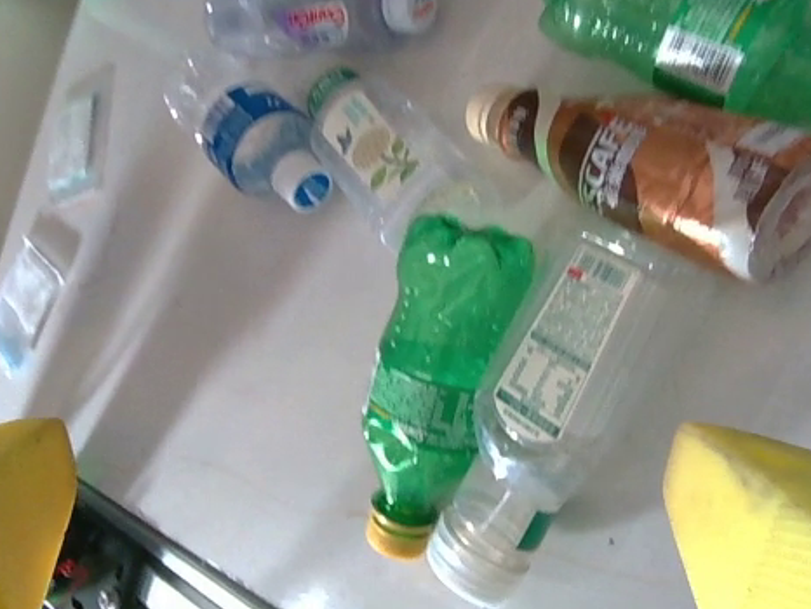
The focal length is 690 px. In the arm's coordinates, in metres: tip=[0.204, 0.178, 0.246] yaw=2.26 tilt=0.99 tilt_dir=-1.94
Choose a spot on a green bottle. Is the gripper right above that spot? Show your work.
Green bottle: pixel (444, 350)
Going straight down, the gripper lands at: (718, 457)
Gap right in the picture ≈ -0.094 m
Gap up in the picture ≈ 0.044 m
Picture right, in the arm's axes = (cos(yaw), sin(yaw)) = (cos(2.26), sin(2.26)) = (-0.636, 0.772)
Picture up, in the arm's axes = (-sin(yaw), cos(yaw)) = (-0.772, -0.636)
Move = gap right × picture right + gap up × picture up = -0.094 × (-0.636, 0.772) + 0.044 × (-0.772, -0.636) = (0.026, -0.101) m
New position = tip + move = (0.204, 0.178) + (0.026, -0.101) = (0.230, 0.077) m
Length of the move = √(0.026² + (-0.101)²) = 0.104 m
Lined up (within 0.02 m)? 0.104 ≥ 0.02, so no
